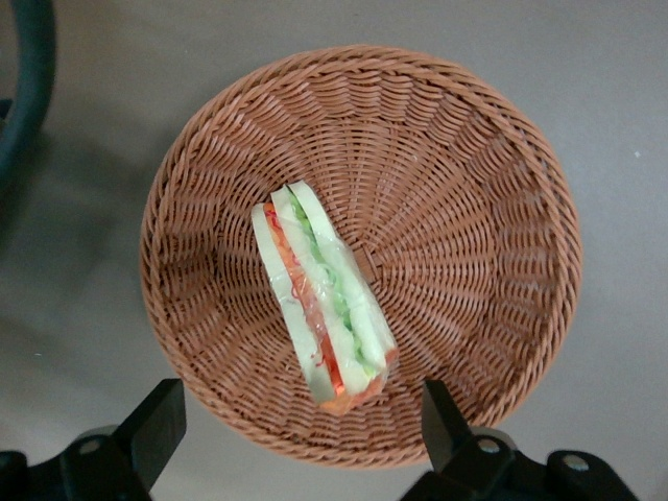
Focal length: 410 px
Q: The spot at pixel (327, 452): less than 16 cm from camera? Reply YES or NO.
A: NO
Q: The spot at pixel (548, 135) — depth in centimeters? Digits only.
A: 29.4
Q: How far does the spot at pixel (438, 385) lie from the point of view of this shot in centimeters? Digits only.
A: 13.9
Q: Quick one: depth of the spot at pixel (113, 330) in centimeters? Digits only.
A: 34.7
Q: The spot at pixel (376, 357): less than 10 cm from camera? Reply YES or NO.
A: NO
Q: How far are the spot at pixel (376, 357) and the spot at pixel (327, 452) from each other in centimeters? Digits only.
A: 13.5
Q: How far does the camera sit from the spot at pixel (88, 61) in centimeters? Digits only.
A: 29.7
